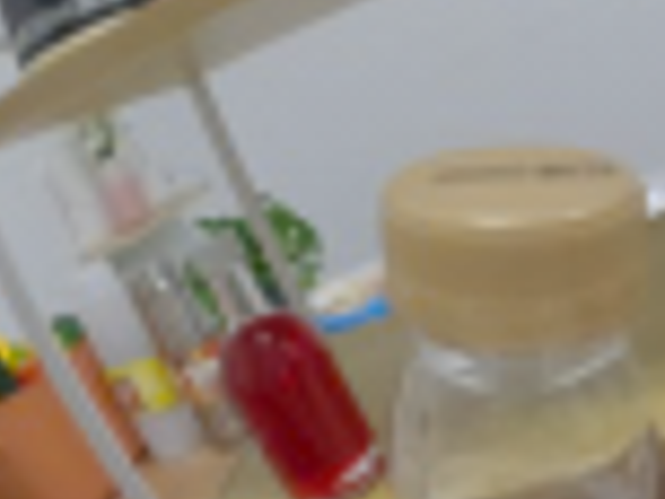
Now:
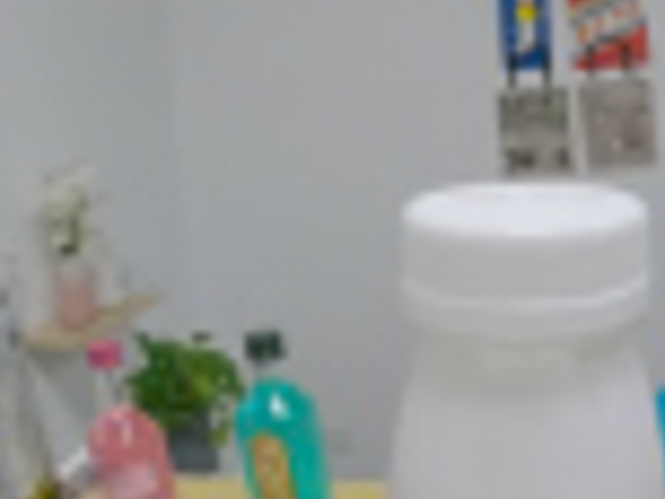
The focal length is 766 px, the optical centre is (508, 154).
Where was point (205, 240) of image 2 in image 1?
[239, 137]
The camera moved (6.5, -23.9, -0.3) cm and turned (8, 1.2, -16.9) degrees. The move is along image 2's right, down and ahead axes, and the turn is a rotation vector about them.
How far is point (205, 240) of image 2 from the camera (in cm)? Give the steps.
In image 1: (239, 137)
Lens distortion: too large to triangulate
Depth ≈ 208.2 cm
